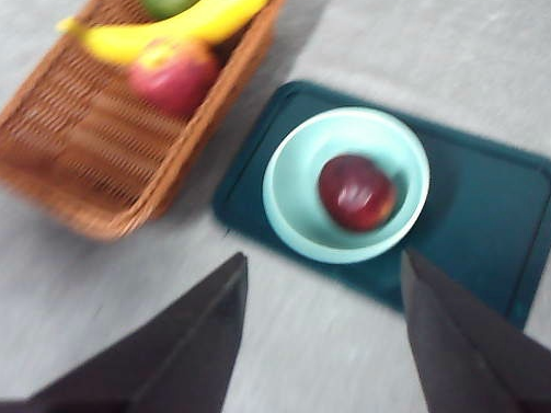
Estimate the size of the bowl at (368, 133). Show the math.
Real size ≈ 12.6 cm
Edges: (287, 244), (406, 125)
Apparent size = √((406 − 287)² + (244 − 125)²) = 168 px
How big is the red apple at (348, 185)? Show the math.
Real size ≈ 6.3 cm
Edges: (326, 163), (385, 222)
Apparent size = √((385 − 326)² + (222 − 163)²) = 83 px
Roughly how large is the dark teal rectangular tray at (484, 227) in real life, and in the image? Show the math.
Real size ≈ 27.0 cm
Edges: (235, 158), (547, 257)
Apparent size = √((547 − 235)² + (257 − 158)²) = 327 px
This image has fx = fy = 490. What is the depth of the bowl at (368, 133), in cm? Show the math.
Depth = focal length × real size ÷ apparent size = 490 × 12.6 ÷ 168 = 36.8 cm
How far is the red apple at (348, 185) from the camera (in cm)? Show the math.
Depth = focal length × real size ÷ apparent size = 490 × 6.3 ÷ 83 = 37.2 cm
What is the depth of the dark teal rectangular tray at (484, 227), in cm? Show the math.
Depth = focal length × real size ÷ apparent size = 490 × 27.0 ÷ 327 = 40.5 cm
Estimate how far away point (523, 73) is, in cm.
44.7
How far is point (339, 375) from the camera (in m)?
0.362
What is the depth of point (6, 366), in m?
0.408
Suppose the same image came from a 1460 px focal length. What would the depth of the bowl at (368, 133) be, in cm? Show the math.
Depth = focal length × real size ÷ apparent size = 1460 × 12.6 ÷ 168 = 109.5 cm
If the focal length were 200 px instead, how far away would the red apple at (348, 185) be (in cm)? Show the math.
Depth = focal length × real size ÷ apparent size = 200 × 6.3 ÷ 83 = 15.2 cm
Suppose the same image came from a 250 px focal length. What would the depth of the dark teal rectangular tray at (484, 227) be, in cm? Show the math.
Depth = focal length × real size ÷ apparent size = 250 × 27.0 ÷ 327 = 20.6 cm
